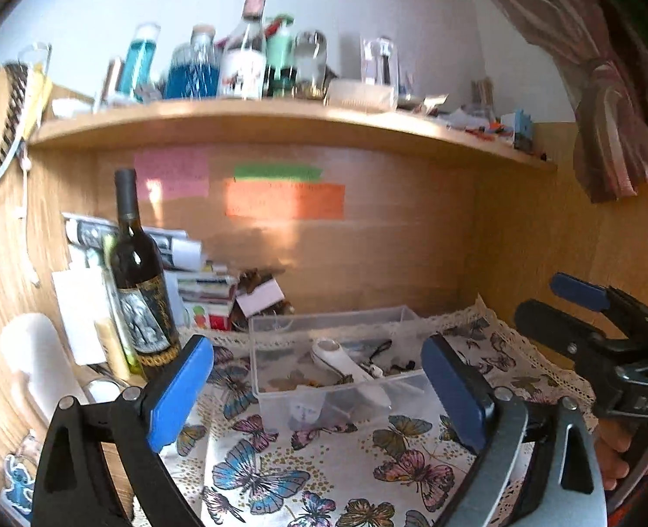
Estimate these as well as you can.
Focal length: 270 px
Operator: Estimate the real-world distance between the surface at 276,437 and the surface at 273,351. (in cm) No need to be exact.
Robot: 16 centimetres
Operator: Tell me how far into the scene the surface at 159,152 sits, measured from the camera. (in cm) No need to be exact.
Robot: 36 centimetres
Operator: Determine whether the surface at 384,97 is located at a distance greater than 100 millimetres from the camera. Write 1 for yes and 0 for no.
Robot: 1
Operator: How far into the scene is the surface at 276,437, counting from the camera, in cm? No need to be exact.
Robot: 25 centimetres
